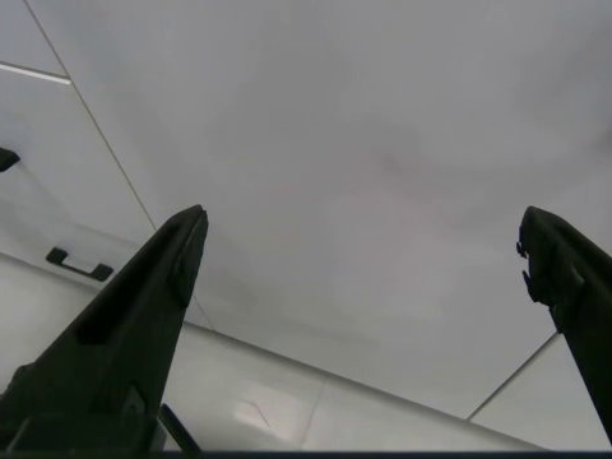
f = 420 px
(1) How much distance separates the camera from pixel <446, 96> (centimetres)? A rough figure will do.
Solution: About 21 cm.
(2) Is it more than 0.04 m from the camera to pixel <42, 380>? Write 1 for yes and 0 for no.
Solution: 1
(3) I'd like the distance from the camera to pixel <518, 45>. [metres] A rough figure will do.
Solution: Around 0.18 m.
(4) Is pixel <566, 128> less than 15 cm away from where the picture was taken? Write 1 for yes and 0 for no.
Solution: 0
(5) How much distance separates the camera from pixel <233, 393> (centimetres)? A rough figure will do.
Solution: 67 cm.
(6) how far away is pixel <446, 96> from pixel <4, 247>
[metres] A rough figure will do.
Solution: Estimated: 0.76 m.
